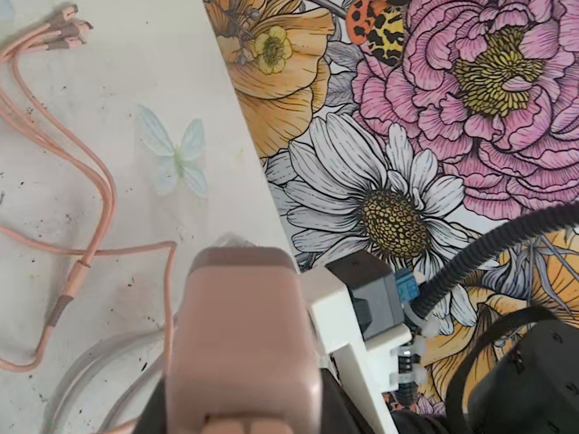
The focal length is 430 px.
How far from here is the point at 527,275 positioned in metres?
0.615

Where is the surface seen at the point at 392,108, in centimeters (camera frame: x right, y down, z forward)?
(13.5, -13.9, 58.6)

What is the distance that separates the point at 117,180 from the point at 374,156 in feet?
1.241

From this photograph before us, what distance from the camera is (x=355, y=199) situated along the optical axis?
0.652m

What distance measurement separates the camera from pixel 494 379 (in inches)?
9.79

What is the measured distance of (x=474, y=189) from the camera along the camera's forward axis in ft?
1.945

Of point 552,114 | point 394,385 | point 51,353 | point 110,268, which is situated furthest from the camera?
point 552,114

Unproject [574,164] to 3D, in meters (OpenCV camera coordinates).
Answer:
(0.331, -0.062, 0.545)

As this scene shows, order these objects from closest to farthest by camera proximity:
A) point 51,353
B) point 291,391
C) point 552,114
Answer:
1. point 291,391
2. point 51,353
3. point 552,114

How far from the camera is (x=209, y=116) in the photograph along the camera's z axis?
0.492 metres

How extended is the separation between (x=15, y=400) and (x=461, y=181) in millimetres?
534

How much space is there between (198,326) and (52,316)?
24.5 centimetres

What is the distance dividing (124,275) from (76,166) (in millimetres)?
89

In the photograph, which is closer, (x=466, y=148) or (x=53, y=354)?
(x=53, y=354)

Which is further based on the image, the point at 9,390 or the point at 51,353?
the point at 51,353

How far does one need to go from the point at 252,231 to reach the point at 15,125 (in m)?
0.305

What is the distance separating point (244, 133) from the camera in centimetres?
55.9

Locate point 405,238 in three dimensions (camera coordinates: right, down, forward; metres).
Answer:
(0.162, 0.023, 0.649)

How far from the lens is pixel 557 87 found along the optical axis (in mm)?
519

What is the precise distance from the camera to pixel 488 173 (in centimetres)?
57.9

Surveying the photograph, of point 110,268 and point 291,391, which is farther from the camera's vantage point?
point 110,268

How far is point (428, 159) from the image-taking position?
597 millimetres

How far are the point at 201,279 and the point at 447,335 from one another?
0.656 meters
